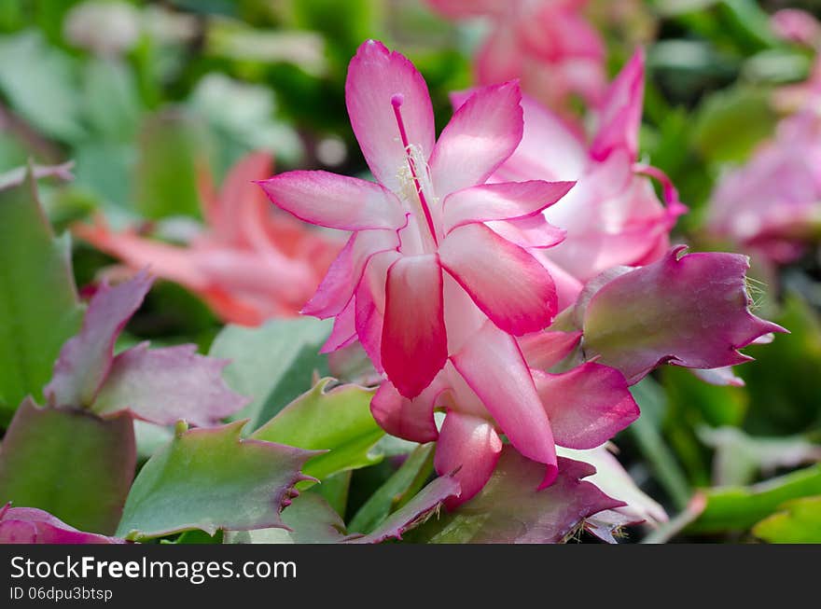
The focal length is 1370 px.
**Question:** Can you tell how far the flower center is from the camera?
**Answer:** Approx. 20.3 cm.

